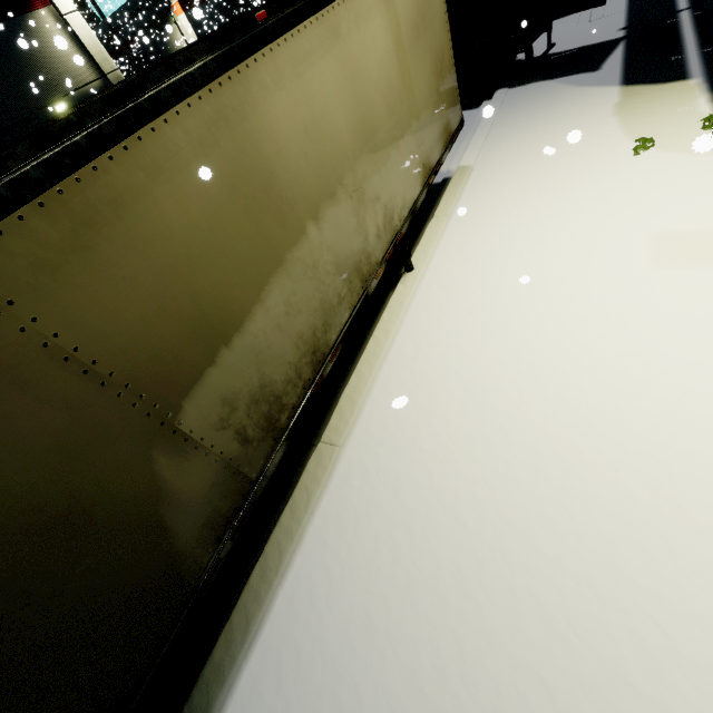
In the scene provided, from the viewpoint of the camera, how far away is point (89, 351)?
207cm

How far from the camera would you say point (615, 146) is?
20.8 ft

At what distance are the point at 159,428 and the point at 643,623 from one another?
145 inches

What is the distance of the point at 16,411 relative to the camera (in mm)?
1824

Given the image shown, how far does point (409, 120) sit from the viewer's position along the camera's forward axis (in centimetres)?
515

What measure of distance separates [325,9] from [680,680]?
6094mm

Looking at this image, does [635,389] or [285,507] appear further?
[285,507]

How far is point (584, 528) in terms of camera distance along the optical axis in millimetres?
3020

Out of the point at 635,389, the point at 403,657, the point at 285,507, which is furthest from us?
the point at 285,507

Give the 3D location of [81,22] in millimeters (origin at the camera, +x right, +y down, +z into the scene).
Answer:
(-14203, -17256, 18438)

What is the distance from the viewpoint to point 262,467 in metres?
3.33

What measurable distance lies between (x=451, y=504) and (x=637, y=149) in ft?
21.9

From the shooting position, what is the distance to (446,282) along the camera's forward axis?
5.70 metres

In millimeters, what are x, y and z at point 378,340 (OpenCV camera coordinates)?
(327, -243, 5359)

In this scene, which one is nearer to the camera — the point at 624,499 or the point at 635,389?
the point at 624,499

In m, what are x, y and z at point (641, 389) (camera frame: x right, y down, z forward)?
(2.85, 0.33, 3.57)

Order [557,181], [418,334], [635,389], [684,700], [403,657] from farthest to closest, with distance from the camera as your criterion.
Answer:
1. [557,181]
2. [418,334]
3. [635,389]
4. [403,657]
5. [684,700]

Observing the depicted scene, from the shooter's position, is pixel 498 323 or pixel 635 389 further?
pixel 498 323

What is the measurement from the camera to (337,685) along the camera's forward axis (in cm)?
296

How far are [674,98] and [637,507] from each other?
26.1ft

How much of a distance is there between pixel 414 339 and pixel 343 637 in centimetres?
352

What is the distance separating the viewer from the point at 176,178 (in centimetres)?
240

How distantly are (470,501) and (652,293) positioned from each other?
10.8 ft
